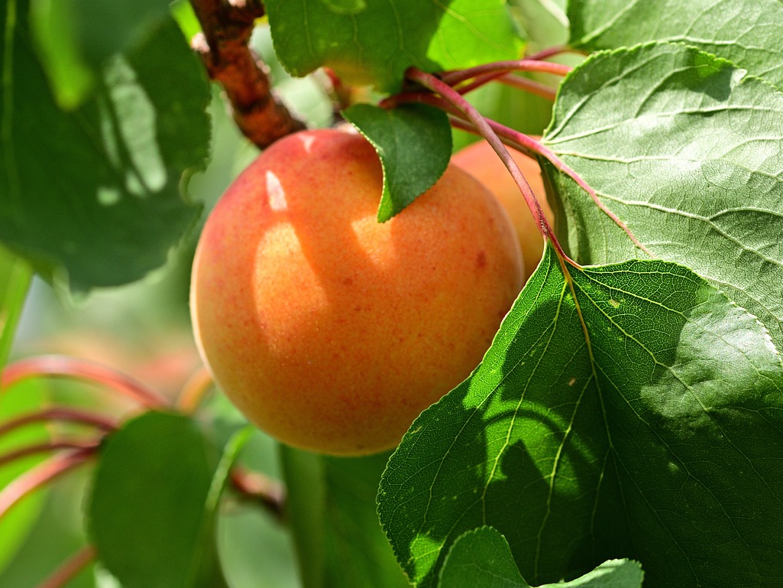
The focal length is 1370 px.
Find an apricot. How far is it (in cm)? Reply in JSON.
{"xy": [346, 294], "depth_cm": 19.4}
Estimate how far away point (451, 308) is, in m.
0.196
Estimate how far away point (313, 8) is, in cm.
19.4
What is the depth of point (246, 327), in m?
0.200
